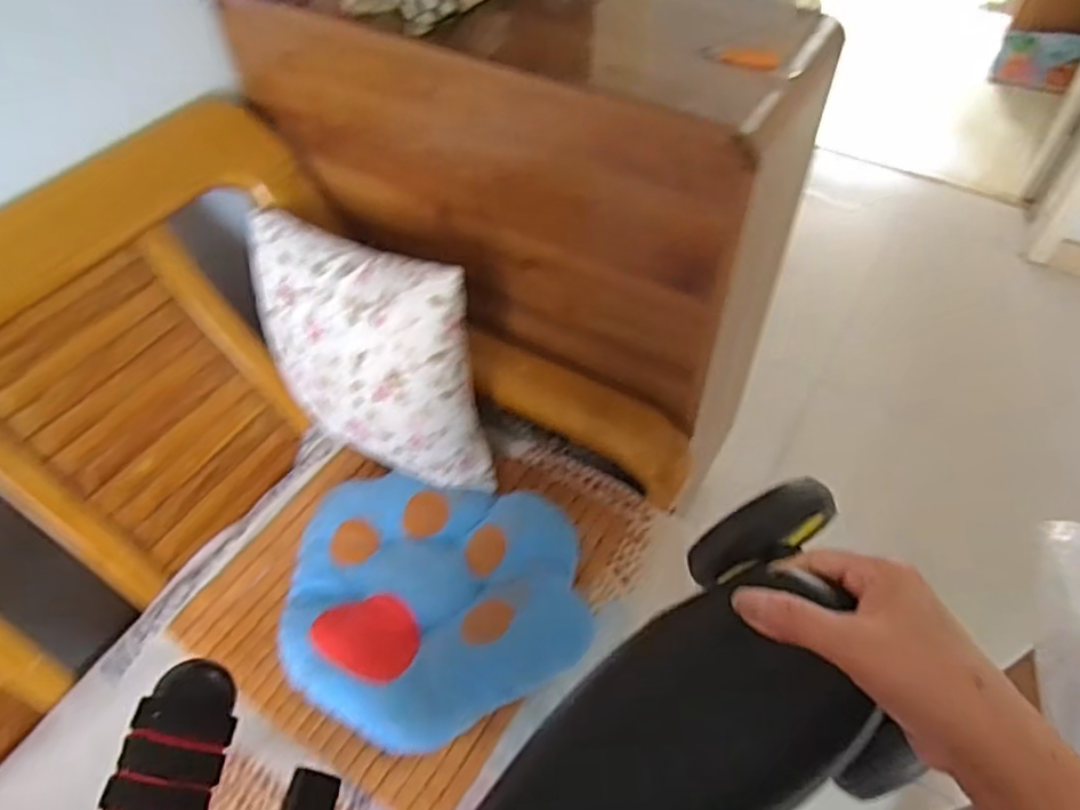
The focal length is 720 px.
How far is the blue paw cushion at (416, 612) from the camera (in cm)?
97.4
